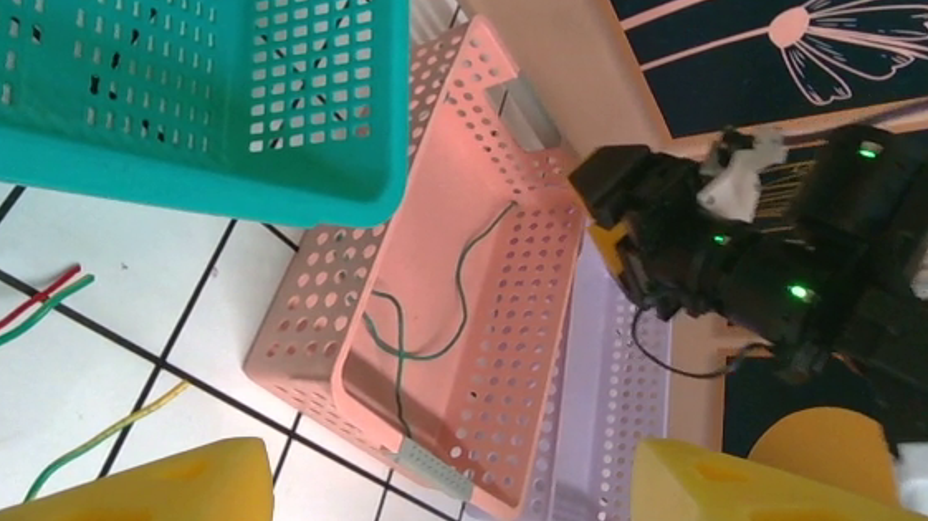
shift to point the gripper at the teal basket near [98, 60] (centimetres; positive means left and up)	[17.0, 0.6]
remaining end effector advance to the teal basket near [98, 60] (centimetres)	25.0
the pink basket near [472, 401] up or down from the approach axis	down
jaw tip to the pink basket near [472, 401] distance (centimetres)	43.0
